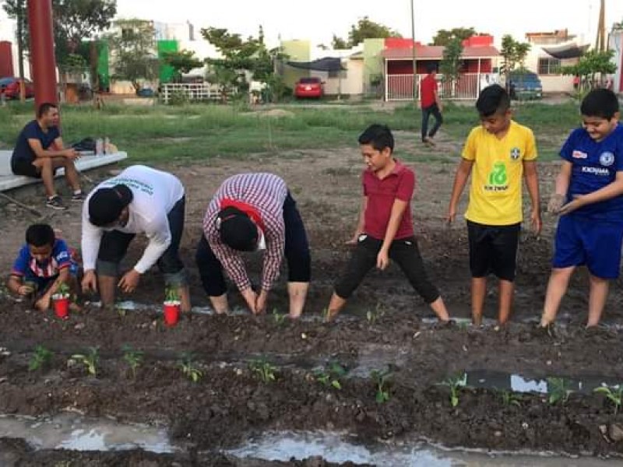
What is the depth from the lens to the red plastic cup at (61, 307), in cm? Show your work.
Edges: (62, 298), (62, 318)
True span across the view ≈ 13.9 cm
Span in pixels = 318 − 298 = 20 px
Focal length ≈ 720 px
Depth = focal length × true span / span in pixels = 720 × 13.9 / 20 = 500.4 cm
